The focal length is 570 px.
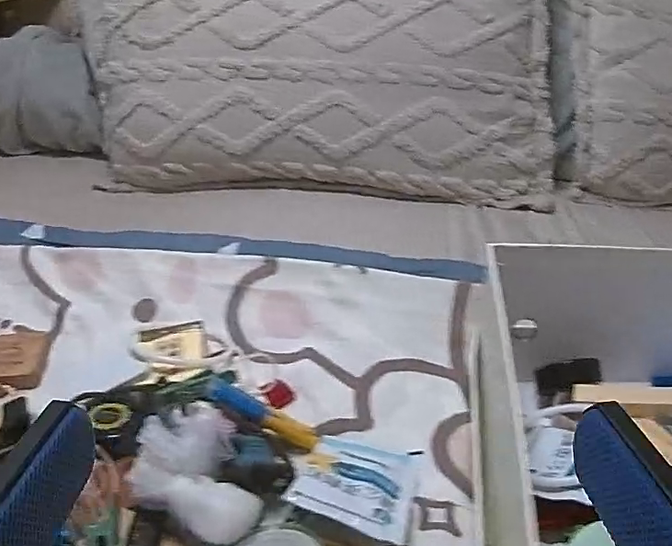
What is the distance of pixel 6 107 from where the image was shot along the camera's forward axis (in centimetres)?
82.6

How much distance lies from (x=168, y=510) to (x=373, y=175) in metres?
0.566

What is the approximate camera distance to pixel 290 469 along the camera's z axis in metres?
0.311

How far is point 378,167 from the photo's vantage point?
29.55 inches

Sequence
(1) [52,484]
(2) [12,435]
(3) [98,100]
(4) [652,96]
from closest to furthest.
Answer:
(1) [52,484] < (2) [12,435] < (4) [652,96] < (3) [98,100]

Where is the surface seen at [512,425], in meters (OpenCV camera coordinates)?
(0.075, 0.065, 0.228)

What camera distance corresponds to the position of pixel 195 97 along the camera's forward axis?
2.433 ft

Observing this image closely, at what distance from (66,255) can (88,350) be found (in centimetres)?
13.6

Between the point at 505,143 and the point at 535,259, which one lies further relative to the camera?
the point at 505,143

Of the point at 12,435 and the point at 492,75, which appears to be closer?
the point at 12,435

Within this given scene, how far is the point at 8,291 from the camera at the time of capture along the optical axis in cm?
50.5

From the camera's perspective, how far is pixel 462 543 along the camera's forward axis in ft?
0.959

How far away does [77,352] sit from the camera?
0.443m

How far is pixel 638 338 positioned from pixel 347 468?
23.2 cm

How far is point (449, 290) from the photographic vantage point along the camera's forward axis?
461 millimetres

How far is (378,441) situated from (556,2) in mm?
676

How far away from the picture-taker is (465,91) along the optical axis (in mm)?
719

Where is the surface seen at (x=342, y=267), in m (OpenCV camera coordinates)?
(0.005, -0.005, 0.480)

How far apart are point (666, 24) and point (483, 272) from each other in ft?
1.642

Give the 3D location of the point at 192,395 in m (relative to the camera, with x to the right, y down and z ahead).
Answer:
(-0.087, 0.075, 0.334)

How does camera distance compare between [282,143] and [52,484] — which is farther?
[282,143]

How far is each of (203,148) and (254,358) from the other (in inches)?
16.48

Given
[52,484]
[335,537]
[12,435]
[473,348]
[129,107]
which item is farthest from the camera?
[129,107]
